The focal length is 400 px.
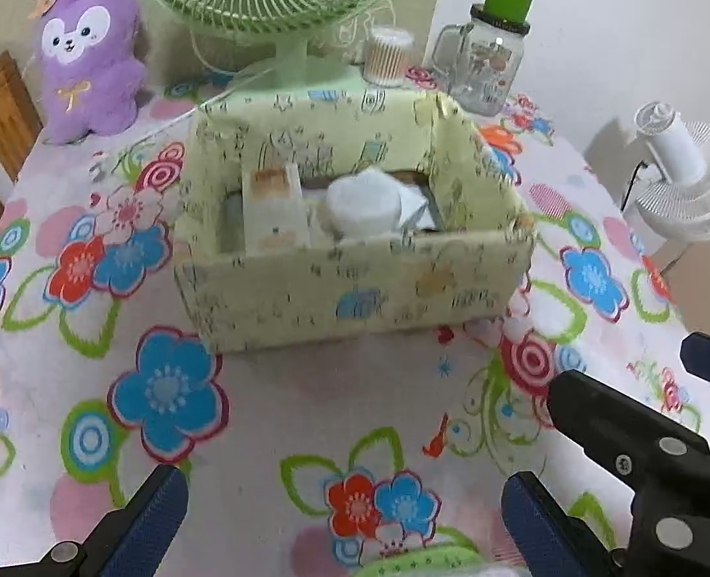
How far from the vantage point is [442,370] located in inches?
10.40

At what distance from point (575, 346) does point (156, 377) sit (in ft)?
1.045

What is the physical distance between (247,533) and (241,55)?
54.2cm

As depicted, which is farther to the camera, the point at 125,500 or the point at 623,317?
the point at 623,317

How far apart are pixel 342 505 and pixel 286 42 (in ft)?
1.420

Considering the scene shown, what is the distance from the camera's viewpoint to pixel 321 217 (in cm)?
29.6

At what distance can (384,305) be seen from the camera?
23.2 centimetres

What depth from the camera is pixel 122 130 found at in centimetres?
39.1

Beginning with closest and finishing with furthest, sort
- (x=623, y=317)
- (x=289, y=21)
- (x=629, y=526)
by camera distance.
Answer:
(x=629, y=526) → (x=289, y=21) → (x=623, y=317)

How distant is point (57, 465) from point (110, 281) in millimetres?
148

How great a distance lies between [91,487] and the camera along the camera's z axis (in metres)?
0.191

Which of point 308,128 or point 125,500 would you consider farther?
point 308,128

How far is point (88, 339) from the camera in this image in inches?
9.71

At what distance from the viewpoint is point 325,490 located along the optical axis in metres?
0.212

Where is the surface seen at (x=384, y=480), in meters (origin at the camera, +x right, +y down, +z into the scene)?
(0.019, 0.114, 0.219)

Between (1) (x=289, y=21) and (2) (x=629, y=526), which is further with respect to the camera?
(1) (x=289, y=21)

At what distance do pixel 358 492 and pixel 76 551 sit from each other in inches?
7.15

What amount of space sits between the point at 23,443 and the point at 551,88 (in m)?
0.869

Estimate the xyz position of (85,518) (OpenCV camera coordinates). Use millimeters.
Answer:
(-173, 138, 178)

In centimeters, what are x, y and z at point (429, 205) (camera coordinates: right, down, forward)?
(6.5, -7.4, 34.2)

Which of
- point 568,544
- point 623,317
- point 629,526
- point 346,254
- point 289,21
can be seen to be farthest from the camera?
point 623,317

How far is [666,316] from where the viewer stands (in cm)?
32.9

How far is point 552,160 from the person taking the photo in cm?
43.9
